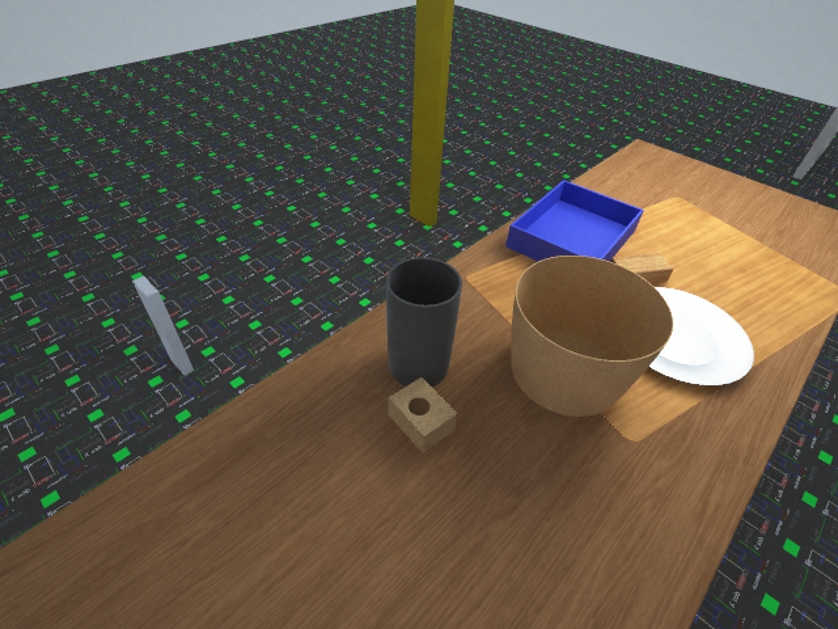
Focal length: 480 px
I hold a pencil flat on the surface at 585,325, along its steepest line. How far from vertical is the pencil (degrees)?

10°

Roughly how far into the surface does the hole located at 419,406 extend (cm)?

2.8 cm

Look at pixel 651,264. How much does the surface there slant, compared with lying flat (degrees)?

1°

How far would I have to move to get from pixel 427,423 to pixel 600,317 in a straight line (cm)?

32.9 cm

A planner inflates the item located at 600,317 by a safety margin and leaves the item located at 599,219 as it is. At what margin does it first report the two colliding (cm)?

12.6 cm

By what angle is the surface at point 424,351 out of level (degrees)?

89°

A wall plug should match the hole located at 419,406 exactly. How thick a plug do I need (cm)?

2.8 cm

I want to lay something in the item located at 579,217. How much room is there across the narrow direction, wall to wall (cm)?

16.8 cm

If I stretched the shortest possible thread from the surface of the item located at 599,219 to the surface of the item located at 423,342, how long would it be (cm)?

29.8 cm

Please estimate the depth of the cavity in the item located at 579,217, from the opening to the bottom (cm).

4.5 cm

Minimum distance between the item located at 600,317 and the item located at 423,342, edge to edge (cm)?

7.3 cm

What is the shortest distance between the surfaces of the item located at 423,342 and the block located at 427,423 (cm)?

0.7 cm

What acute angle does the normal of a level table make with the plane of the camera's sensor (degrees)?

44°

